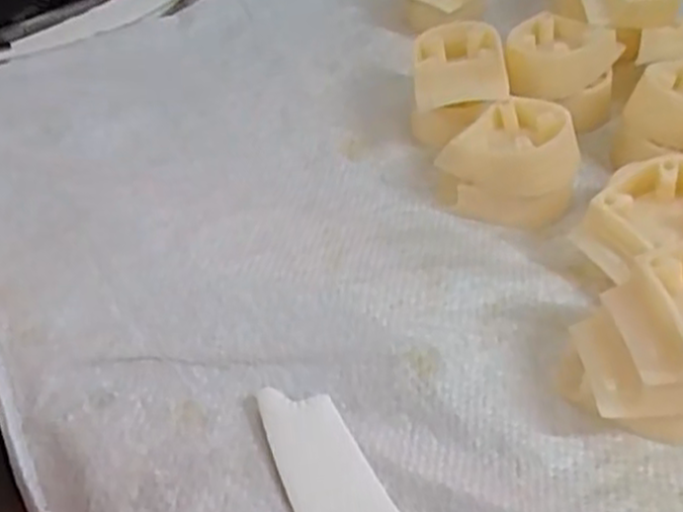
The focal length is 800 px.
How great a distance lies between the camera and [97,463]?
0.311m

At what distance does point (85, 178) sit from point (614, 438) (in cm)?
27.8

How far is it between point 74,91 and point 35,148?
58mm

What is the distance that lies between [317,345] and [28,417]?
0.125 metres

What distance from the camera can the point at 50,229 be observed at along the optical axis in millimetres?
383

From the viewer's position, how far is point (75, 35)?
521 millimetres

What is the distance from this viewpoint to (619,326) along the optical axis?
0.978ft

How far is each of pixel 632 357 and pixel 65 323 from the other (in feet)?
0.766

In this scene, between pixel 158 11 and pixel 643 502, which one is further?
pixel 158 11

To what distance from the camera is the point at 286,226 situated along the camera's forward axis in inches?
15.03

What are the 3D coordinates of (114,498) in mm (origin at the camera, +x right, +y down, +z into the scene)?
(-86, 92, 301)

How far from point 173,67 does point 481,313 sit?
10.13 inches

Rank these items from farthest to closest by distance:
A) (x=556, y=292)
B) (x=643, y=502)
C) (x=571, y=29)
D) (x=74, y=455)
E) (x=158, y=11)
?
1. (x=158, y=11)
2. (x=571, y=29)
3. (x=556, y=292)
4. (x=74, y=455)
5. (x=643, y=502)

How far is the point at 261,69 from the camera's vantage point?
48.2 cm

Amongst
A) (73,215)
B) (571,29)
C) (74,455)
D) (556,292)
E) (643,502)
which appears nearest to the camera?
(643,502)

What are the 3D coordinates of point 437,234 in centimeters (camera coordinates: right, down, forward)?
(4.6, -1.0, 37.8)

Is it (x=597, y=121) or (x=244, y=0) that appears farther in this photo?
(x=244, y=0)

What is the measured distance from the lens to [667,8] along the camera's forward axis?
16.85 inches

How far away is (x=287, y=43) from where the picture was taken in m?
0.504

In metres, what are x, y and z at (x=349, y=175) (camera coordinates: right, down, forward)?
(0.004, -0.041, 0.409)

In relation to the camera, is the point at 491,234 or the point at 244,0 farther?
the point at 244,0

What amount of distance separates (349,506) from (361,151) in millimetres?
200

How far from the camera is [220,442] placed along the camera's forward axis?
31.2 centimetres
